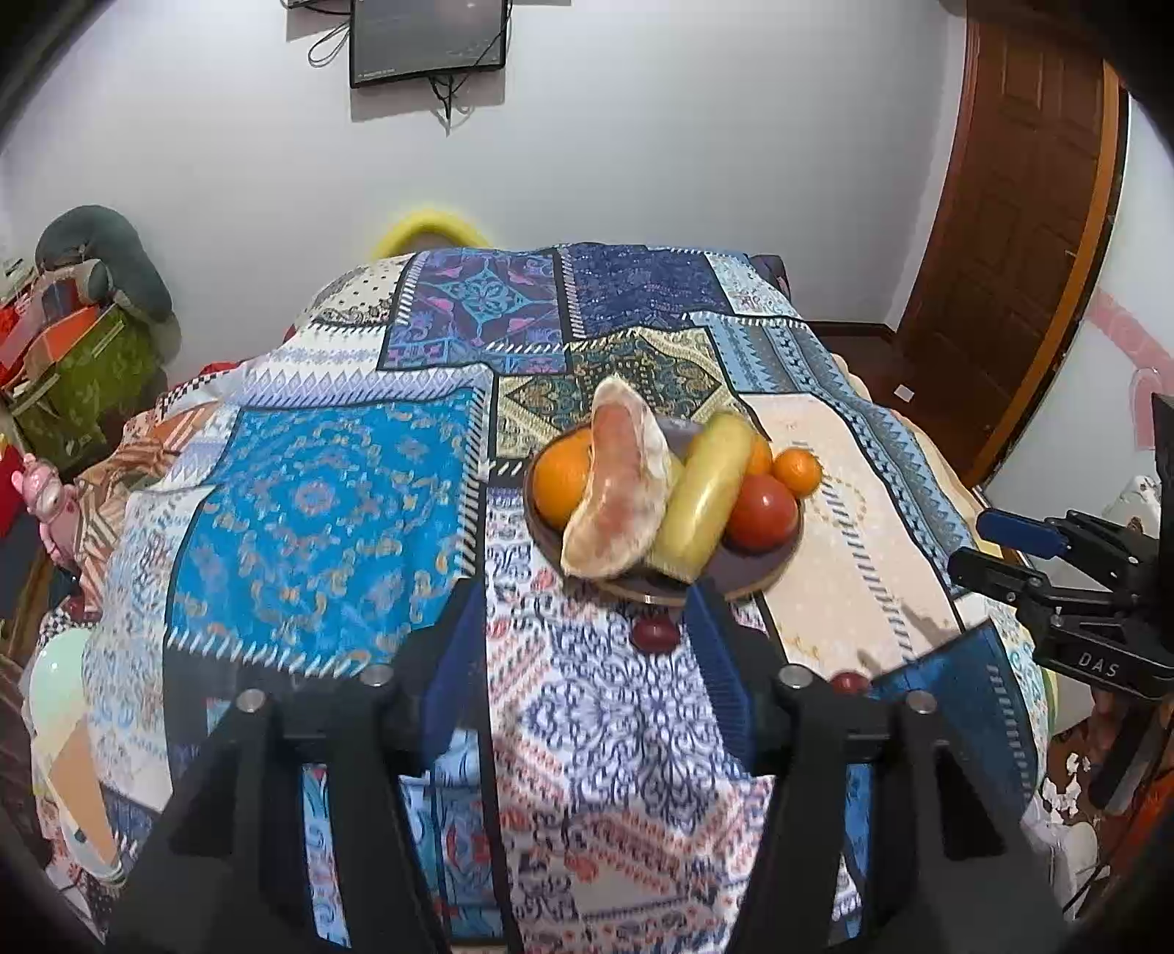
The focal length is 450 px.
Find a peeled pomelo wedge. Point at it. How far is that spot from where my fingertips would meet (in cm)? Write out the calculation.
Where the fingertips would meet: pixel (587, 590), depth: about 13.1 cm
Peeled pomelo wedge: pixel (609, 531), depth: about 23.9 cm
Forward = object depth - fingertip depth = 23.9 - 13.1 = 10.8 cm
Right of the fingertips: about 1.1 cm
Down from the fingertips: about -0.4 cm
Total distance = sqrt(forward^2 + right^2 + down^2) = sqrt(10.8^2 + 1.1^2 + (-0.4)^2) = 10.9 cm
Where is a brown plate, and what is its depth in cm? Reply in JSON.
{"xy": [739, 574], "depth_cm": 25.7}
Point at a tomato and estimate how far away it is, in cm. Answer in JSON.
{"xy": [764, 518], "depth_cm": 26.1}
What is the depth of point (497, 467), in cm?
33.8
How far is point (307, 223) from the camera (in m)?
0.947
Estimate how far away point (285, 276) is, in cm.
102.5
